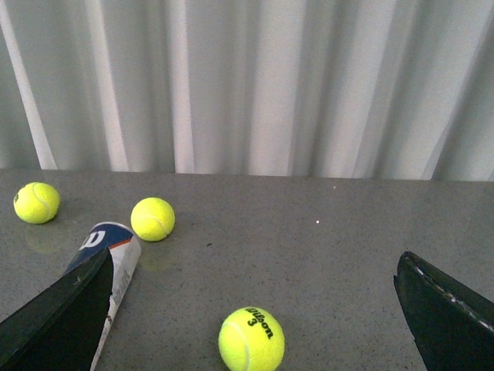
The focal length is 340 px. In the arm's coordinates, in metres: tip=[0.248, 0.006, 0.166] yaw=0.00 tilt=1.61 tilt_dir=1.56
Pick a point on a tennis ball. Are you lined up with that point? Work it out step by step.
Tennis ball: at (251, 342)
Going straight down, the gripper lands: below the picture
Gap right in the picture ~ 0.017 m
Gap up in the picture ~ 0.134 m
Picture right, in the arm's axes = (cos(yaw), sin(yaw)) = (cos(0.00), sin(0.00)) = (1.000, 0.000)
Picture up, in the arm's axes = (-sin(yaw), cos(yaw)) = (0.000, 1.000)
Move = gap right * picture right + gap up * picture up = 0.017 * (1.000, 0.000) + 0.134 * (0.000, 1.000) = (0.017, 0.134) m
Target = tip + move = (0.248, 0.006) + (0.017, 0.134) = (0.265, 0.140) m
Distance to move = sqrt(0.017**2 + 0.134**2) = 0.135 m
Lined up (within 0.02 m)? 0.135 >= 0.02, so no
